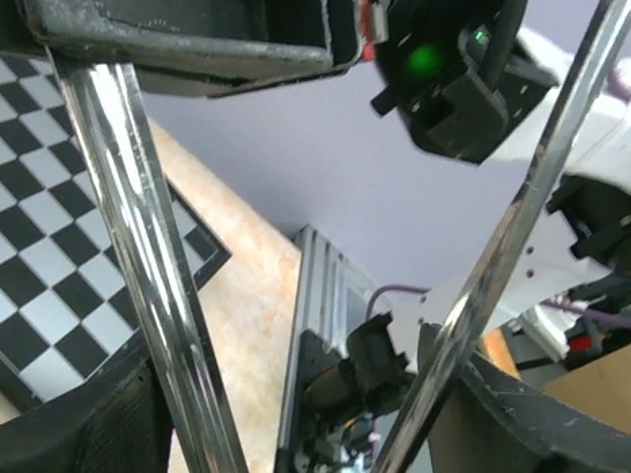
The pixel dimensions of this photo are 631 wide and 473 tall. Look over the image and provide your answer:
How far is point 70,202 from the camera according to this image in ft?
1.702

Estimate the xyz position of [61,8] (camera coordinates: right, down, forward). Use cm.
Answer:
(-4.3, -3.8, 9.8)

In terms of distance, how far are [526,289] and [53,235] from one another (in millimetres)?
398

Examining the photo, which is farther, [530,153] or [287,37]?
[530,153]

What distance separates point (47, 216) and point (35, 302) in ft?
0.287

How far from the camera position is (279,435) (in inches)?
23.17

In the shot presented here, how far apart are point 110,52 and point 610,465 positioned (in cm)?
10.2

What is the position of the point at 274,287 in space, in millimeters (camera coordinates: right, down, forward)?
(-52, 65, 738)

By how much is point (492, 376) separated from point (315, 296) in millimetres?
693

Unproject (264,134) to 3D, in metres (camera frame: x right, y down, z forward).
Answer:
(-0.071, -0.140, 0.810)

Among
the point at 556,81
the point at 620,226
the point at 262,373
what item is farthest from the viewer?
the point at 262,373

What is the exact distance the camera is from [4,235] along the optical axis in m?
0.445

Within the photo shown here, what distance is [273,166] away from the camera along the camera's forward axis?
0.841 m

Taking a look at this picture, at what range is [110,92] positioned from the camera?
108 millimetres

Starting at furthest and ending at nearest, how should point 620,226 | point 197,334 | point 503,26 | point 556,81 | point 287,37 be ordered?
point 620,226 → point 556,81 → point 503,26 → point 287,37 → point 197,334

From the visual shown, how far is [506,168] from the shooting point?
833mm

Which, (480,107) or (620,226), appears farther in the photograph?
(620,226)

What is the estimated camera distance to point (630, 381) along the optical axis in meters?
3.446

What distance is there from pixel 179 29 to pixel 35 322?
0.367 m

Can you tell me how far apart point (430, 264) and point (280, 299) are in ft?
1.002

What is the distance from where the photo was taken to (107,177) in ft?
0.346

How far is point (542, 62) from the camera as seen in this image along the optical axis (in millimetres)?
312

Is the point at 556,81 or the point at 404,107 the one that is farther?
the point at 556,81
